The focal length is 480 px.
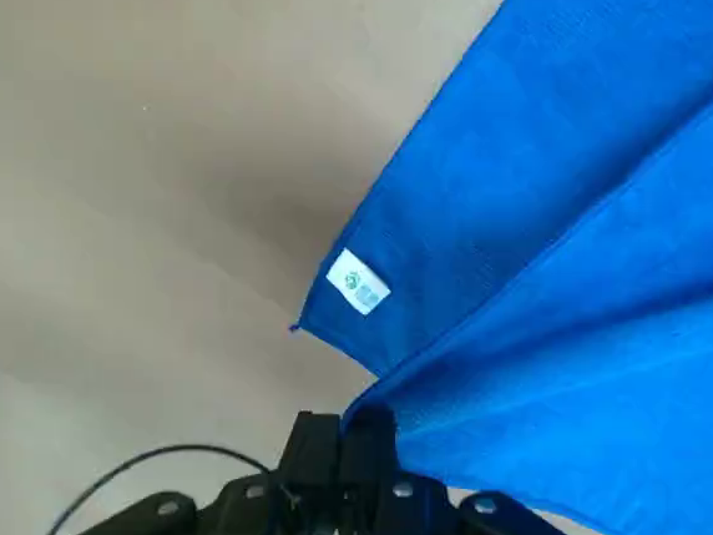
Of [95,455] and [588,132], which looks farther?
[95,455]

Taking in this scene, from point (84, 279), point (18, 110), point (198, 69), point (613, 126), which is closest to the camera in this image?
point (613, 126)

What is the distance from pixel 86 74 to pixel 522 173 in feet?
0.77

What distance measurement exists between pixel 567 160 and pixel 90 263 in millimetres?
281

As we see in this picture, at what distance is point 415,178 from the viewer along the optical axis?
25.2 centimetres

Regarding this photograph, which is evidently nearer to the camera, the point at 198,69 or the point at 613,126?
the point at 613,126

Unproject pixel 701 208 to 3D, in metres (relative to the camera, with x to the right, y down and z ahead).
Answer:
(0.171, -0.029, 0.231)

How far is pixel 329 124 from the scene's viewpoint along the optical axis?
252mm

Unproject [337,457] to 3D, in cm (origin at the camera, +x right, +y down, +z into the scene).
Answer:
(-0.5, 4.7, 11.9)

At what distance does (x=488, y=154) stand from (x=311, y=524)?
19.2cm

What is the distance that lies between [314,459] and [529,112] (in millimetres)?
194

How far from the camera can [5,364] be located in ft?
1.11

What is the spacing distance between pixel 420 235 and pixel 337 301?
6.2 centimetres

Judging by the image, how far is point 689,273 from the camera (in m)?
0.23

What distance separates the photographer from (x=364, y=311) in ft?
0.91

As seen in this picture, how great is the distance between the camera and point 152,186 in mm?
279

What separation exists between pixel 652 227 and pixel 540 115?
0.261ft

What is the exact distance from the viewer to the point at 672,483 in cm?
27.3

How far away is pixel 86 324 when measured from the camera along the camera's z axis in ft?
1.04

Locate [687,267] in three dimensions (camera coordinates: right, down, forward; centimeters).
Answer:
(16.7, 0.0, 23.5)

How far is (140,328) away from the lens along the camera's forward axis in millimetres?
311

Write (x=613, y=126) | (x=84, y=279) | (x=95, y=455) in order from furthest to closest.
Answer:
1. (x=95, y=455)
2. (x=84, y=279)
3. (x=613, y=126)
